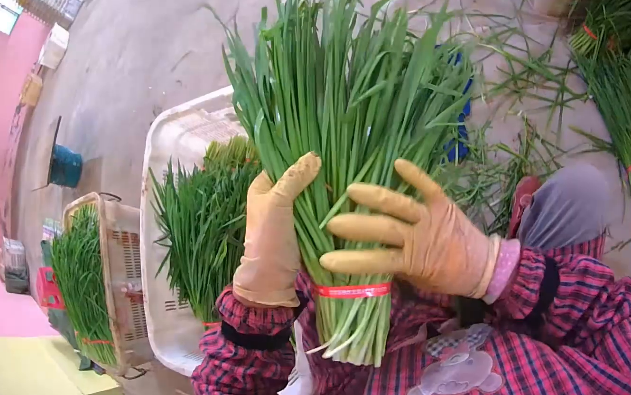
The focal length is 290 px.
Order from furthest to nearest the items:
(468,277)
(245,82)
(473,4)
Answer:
(473,4) > (245,82) > (468,277)

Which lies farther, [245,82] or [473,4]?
[473,4]

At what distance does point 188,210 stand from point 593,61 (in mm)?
1261

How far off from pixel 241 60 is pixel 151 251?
0.584 metres

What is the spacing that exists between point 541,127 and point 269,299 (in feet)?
2.678

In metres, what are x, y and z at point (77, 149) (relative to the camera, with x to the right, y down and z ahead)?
(-1.867, -0.285, 1.699)

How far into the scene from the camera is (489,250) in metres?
0.244

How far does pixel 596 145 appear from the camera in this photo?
0.550 m

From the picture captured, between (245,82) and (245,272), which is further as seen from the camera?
(245,82)

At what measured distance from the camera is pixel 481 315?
0.320m

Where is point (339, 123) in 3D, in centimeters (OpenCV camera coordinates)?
(2.3, -6.9, 26.9)

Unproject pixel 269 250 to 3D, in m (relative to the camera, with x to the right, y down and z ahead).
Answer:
(-0.040, 0.046, 0.249)

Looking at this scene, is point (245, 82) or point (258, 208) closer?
point (258, 208)

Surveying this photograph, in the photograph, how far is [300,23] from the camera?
0.965ft

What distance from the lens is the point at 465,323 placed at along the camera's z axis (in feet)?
1.082

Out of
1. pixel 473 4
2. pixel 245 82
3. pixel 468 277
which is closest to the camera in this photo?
pixel 468 277

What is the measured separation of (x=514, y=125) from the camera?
66.1cm

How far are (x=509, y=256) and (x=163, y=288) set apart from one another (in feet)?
2.589

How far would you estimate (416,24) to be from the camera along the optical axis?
2.710 ft

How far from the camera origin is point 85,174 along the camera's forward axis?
4.963ft

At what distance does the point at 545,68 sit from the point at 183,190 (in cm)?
109.8

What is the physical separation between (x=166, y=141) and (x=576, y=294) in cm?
89.2

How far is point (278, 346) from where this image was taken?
0.285 metres
